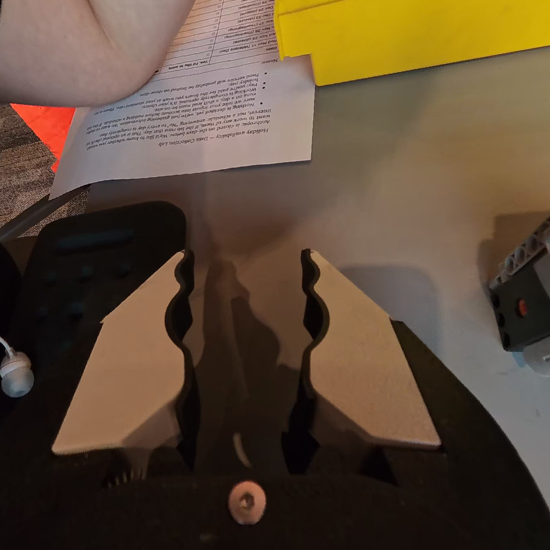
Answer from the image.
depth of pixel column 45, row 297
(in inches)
approximately 6.5 in

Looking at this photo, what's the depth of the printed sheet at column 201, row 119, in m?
approximately 0.229 m

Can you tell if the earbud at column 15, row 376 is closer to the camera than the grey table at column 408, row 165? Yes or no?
yes

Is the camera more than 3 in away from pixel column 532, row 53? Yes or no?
yes

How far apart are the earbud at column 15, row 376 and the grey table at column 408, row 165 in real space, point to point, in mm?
approximately 219 mm

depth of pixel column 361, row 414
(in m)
approximately 0.068 m

